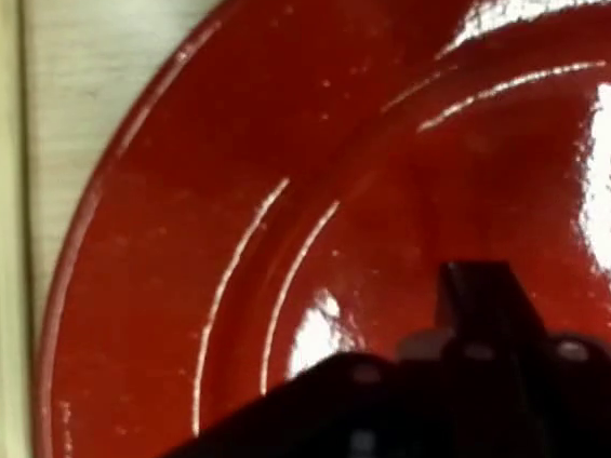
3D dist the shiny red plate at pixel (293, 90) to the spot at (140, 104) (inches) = 1.2
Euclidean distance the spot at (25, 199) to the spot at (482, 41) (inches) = 4.2
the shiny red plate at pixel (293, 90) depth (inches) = 6.4
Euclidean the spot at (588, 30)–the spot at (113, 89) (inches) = 4.0
